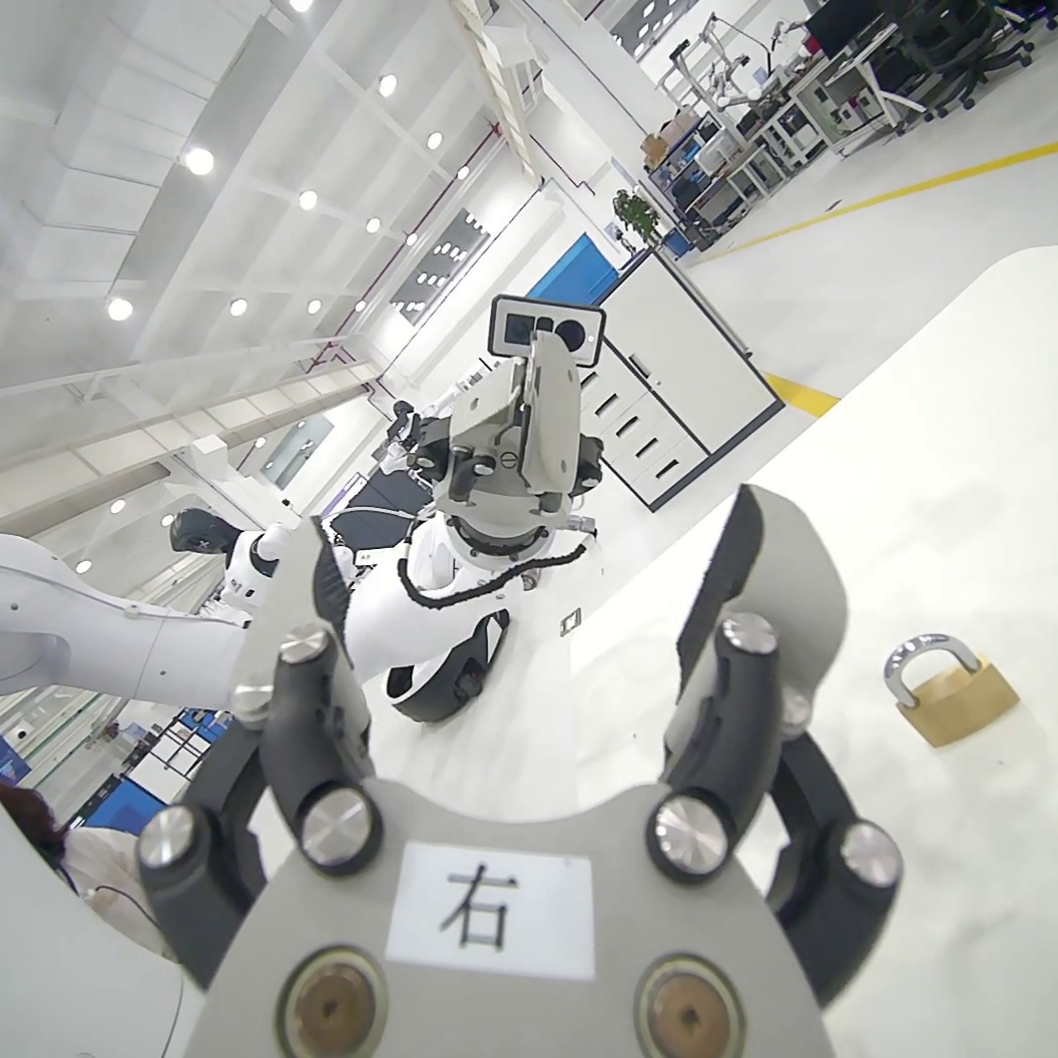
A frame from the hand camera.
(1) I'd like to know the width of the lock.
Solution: 1.7 inches
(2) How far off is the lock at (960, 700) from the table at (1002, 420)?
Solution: 8.7 inches
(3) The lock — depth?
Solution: 8.1 inches
